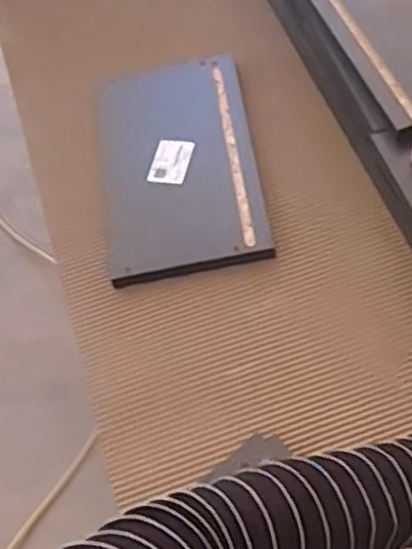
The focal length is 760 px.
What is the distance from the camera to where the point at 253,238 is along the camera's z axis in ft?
2.567

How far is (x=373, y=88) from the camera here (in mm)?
760

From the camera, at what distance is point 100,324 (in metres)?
0.778

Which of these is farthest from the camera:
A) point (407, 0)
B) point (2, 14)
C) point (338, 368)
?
point (2, 14)

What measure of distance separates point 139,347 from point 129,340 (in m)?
0.012

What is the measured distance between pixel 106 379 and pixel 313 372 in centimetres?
20.7

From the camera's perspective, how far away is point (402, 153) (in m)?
0.738

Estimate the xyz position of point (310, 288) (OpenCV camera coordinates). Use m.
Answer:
(0.106, 0.015, 0.763)

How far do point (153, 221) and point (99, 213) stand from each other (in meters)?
0.062

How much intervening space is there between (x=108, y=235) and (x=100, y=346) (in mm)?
122

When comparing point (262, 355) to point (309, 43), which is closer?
point (262, 355)

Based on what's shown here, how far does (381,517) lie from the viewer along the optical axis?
42.6 cm

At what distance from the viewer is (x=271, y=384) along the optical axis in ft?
2.462

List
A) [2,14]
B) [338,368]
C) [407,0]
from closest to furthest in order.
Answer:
[338,368] → [407,0] → [2,14]

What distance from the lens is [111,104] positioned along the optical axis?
0.902 metres

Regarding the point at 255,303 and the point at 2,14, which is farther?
the point at 2,14

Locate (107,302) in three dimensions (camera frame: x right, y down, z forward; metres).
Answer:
(-0.100, 0.029, 0.781)

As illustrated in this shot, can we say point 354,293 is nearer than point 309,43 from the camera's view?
Yes

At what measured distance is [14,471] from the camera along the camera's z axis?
1584 millimetres

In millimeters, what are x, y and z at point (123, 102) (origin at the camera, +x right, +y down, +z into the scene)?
(-96, -200, 901)

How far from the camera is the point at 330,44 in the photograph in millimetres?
820

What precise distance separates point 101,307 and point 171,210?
0.424ft

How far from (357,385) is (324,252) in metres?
0.142
